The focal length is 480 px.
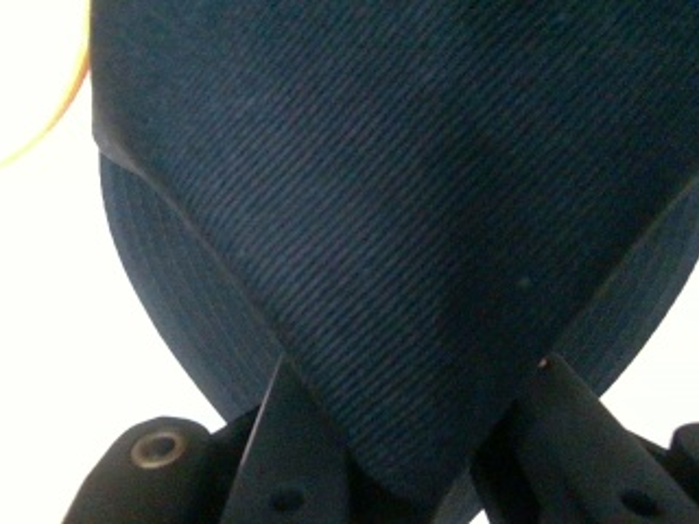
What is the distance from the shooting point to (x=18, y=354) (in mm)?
211

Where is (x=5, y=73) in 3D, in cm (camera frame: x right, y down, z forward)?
(-15.0, -8.2, 20.4)

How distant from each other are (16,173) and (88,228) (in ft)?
0.133

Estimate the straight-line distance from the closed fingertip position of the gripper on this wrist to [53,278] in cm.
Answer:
16.9

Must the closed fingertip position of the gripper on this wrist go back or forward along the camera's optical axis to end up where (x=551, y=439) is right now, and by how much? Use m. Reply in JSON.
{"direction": "back", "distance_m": 0.051}

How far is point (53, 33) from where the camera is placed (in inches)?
7.93

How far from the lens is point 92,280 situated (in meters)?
0.207

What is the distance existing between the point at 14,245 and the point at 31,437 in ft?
0.286

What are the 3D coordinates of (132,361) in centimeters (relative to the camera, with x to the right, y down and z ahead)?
(-9.6, 4.4, 20.8)

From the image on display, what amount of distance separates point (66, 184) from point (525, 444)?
212mm

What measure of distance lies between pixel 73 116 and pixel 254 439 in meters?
0.196

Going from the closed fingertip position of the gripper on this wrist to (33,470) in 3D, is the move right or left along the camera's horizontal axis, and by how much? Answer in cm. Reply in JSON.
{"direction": "left", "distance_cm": 15.1}

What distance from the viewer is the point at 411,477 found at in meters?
0.065

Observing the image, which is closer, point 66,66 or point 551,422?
point 551,422

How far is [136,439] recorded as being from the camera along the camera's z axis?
6.4 centimetres

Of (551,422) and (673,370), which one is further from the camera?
(673,370)

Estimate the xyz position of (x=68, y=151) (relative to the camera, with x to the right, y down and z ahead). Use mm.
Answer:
(-122, -48, 204)

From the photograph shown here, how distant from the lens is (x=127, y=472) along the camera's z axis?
5.8 cm

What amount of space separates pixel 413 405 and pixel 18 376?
8.57 inches

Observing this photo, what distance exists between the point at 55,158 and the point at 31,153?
0.011 m

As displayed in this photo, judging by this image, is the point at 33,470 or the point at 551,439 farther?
the point at 33,470

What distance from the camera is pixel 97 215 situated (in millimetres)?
205

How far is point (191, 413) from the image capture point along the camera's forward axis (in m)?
0.207

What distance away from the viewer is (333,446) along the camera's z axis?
63mm

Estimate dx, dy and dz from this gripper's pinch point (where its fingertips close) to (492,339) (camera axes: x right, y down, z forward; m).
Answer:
(0.011, 0.004, -0.048)
